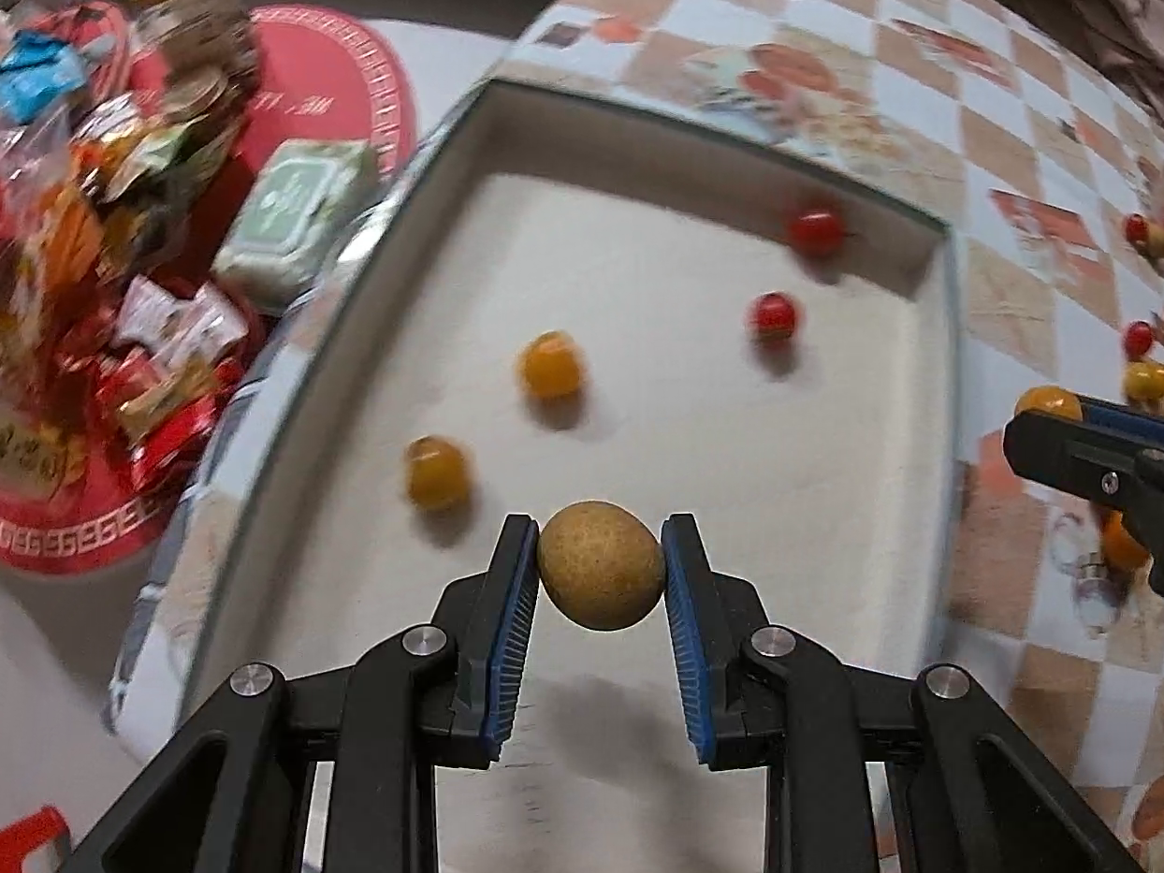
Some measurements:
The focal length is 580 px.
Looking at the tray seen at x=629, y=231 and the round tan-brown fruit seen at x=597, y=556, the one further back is the tray.
